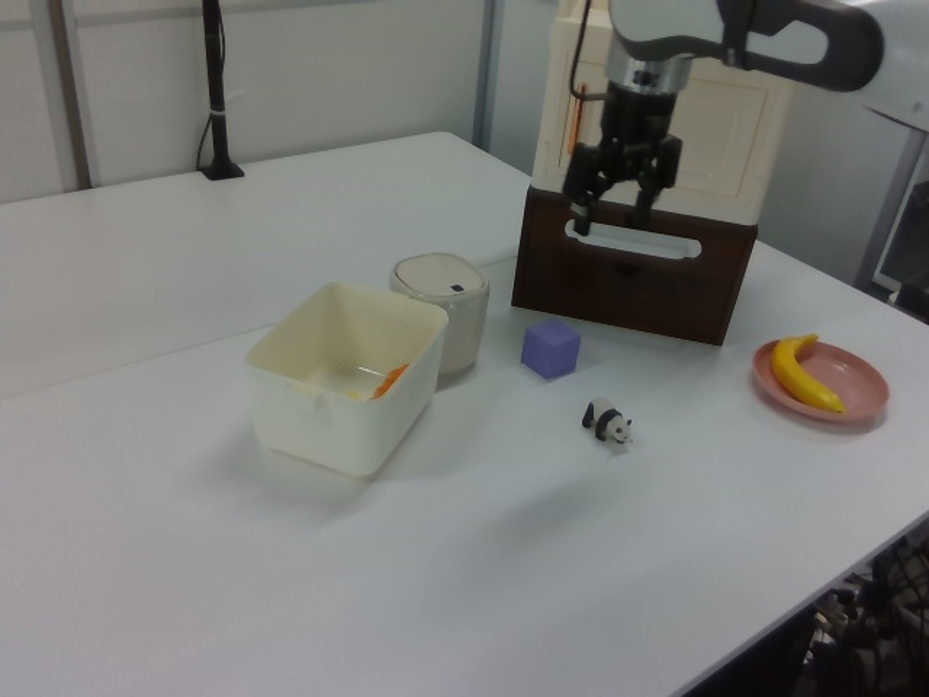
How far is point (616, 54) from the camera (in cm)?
90.4
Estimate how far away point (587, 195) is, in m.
0.969
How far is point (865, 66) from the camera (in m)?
0.640
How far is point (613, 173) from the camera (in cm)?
96.1
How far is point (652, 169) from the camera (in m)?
0.988
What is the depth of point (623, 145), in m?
0.954
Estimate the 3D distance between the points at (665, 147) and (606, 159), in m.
0.091
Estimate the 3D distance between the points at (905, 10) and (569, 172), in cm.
38.9
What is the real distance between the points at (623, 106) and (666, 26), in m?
0.181
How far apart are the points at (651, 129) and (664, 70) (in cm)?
6.4
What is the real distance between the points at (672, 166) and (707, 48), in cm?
29.3
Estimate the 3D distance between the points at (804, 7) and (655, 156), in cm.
33.5
